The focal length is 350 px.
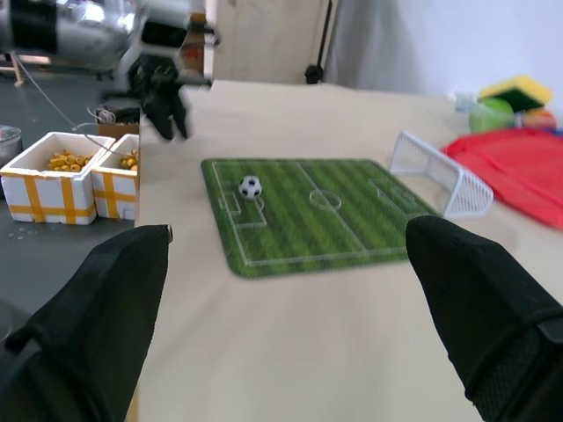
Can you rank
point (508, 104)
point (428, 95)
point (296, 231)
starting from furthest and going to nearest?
1. point (428, 95)
2. point (508, 104)
3. point (296, 231)

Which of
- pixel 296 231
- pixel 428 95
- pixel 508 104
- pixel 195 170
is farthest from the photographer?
pixel 428 95

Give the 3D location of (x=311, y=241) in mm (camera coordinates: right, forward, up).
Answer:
(30, 294, -26)

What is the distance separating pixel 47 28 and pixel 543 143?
0.689 meters

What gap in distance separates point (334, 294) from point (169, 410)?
0.424 feet

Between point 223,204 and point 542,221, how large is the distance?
356 millimetres

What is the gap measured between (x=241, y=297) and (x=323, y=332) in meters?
0.058

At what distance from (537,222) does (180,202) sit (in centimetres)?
39.2

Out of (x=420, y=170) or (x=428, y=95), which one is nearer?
(x=420, y=170)

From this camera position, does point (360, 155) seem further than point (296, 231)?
Yes

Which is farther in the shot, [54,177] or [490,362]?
[54,177]

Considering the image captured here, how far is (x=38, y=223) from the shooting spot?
4.596 feet

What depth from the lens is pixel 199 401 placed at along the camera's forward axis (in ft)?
0.552

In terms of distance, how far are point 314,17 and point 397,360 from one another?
4.014ft

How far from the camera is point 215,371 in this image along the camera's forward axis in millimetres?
184

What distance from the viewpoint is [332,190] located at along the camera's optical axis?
0.382 metres

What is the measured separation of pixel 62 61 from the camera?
0.384 m

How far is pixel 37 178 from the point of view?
1.293m

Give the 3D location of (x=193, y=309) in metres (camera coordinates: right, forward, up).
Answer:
(-0.052, 0.217, -0.063)

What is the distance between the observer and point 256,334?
0.681 feet

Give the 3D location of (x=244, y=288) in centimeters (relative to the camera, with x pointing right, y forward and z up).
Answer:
(-2.2, 23.9, -5.4)

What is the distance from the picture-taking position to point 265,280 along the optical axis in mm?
249

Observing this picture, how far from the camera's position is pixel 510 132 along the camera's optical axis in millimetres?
570
